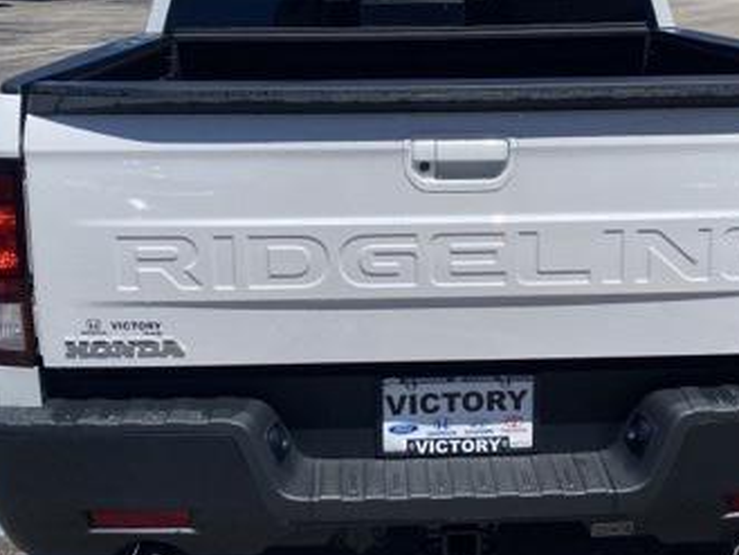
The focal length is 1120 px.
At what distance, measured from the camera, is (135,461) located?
2518mm

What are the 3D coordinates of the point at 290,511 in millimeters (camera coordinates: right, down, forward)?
(-175, 521, 2559)

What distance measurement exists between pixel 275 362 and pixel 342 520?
0.39m

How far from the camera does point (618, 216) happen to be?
8.09 feet

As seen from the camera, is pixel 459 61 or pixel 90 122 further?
pixel 459 61

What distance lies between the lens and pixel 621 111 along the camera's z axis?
2417 millimetres

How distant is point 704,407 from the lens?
252cm

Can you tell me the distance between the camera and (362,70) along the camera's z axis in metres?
4.22

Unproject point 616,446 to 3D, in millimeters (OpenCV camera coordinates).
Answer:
(586, 398, 2670)

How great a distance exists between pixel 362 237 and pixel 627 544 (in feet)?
5.88

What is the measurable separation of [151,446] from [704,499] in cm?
125

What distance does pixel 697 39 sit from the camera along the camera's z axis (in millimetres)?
3834

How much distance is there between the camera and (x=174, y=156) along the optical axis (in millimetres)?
2402

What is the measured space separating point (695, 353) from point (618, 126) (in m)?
0.57

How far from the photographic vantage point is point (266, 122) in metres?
2.41

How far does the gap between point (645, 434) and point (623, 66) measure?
209 cm

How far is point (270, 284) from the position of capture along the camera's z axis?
8.20ft

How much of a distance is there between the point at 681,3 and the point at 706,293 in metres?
30.3

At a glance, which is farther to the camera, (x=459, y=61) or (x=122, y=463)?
(x=459, y=61)

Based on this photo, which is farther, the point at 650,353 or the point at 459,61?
the point at 459,61

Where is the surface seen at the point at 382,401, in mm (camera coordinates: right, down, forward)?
(32, 288, 2653)
